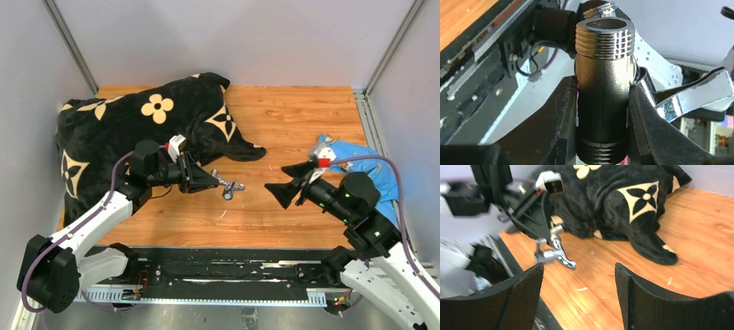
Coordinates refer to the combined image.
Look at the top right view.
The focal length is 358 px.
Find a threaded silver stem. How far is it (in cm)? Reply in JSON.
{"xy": [603, 81], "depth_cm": 12.0}
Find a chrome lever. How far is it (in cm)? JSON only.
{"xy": [695, 92], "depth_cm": 57.4}
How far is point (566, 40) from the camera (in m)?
0.538
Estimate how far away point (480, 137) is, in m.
0.465
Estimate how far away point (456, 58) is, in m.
0.407
